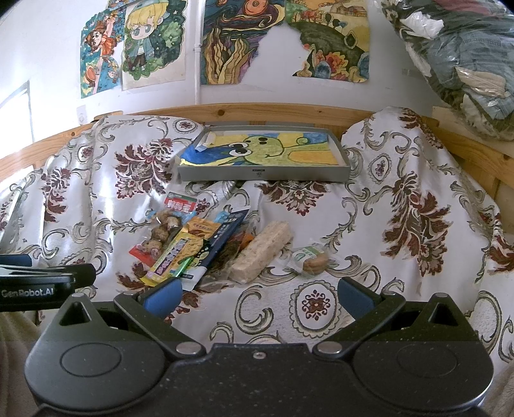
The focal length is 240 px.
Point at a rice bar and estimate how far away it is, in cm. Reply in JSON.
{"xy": [261, 251], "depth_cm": 33.2}
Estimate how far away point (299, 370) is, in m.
0.048
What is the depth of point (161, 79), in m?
0.659
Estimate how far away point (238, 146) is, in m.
0.608
